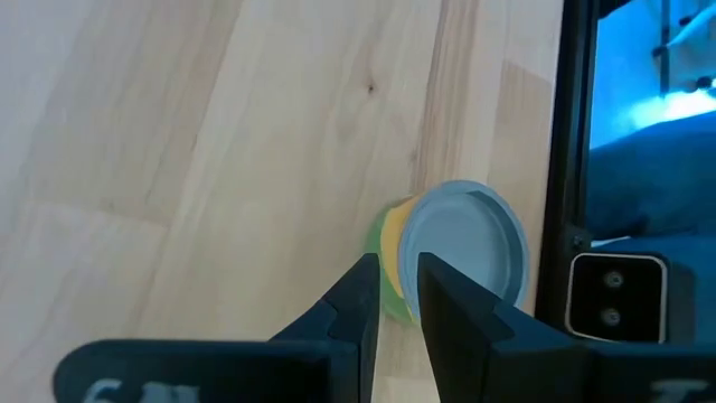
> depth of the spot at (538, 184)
21.4 cm
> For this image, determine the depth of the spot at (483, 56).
20.8 cm
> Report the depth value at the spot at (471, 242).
15.3 cm
